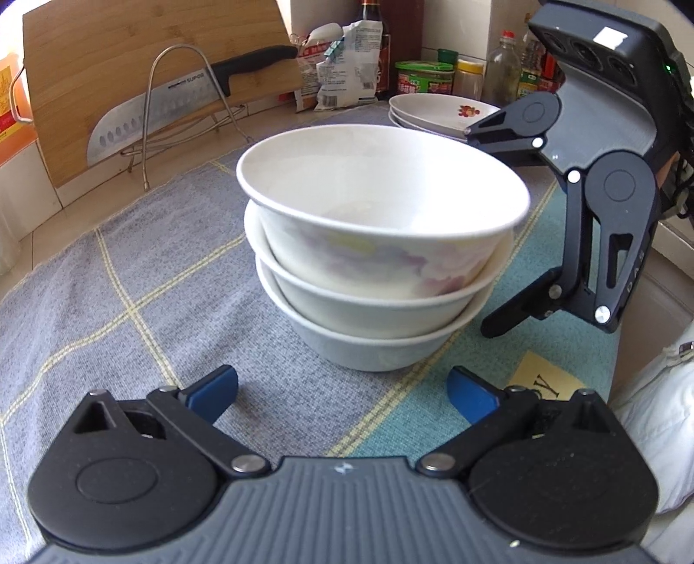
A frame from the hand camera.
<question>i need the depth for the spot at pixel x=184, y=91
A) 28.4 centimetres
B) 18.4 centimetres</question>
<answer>A</answer>
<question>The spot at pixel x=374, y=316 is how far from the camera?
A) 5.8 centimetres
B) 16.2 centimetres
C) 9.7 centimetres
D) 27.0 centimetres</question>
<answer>C</answer>
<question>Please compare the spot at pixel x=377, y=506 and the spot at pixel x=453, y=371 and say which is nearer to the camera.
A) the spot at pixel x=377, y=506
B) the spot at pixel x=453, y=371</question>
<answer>A</answer>
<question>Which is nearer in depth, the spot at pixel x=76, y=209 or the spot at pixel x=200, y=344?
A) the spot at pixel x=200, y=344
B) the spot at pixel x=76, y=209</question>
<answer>A</answer>
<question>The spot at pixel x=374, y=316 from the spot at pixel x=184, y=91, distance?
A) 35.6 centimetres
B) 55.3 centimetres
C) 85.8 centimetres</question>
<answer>A</answer>
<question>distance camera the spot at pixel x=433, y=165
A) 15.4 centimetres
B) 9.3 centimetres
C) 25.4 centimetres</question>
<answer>A</answer>
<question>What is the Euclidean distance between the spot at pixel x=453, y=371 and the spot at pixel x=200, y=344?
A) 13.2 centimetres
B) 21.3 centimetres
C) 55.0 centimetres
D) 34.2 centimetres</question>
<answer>A</answer>
